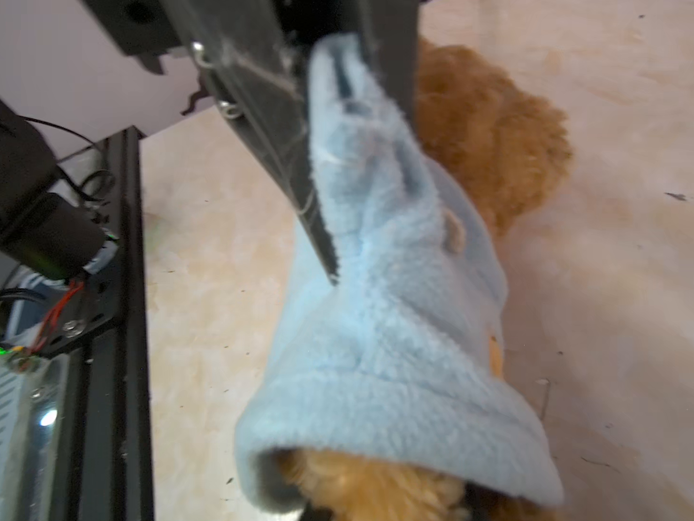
To land the fingertips on the blue shirt at pixel (381,306), translate the gripper 0.1 cm to the left, 5.4 cm up and 0.8 cm back.
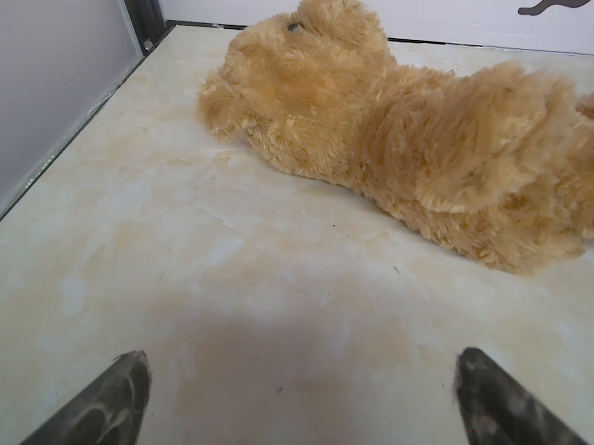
To land the fingertips on the teddy bear at pixel (407,135), translate the gripper 5.5 cm to the right, 3.8 cm up and 8.8 cm forward.
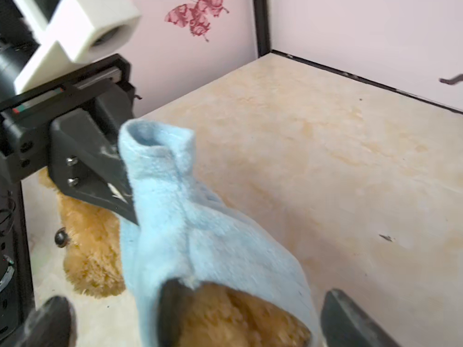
To land the fingertips on the upstanding sleeve at pixel (155,136), translate the gripper 1.8 cm to the left, 1.3 cm up and 8.0 cm forward.
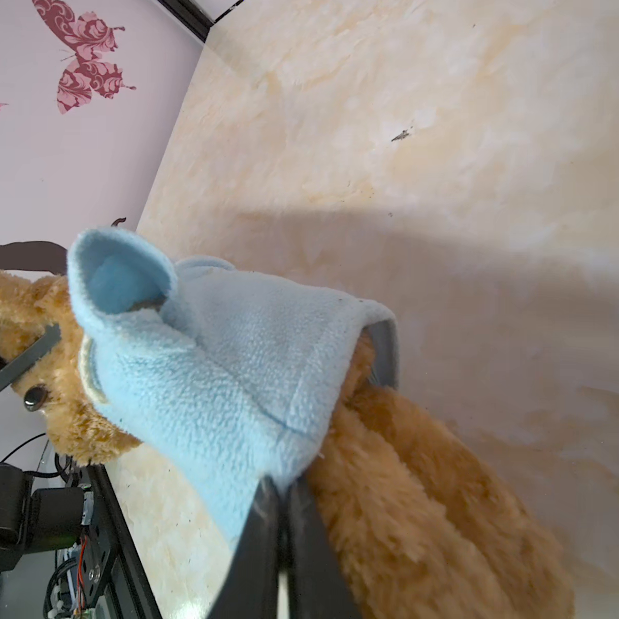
To land the fingertips on the light-blue shirt at pixel (207,375), translate the gripper 2.0 cm to the left, 2.4 cm up and 1.7 cm forward.
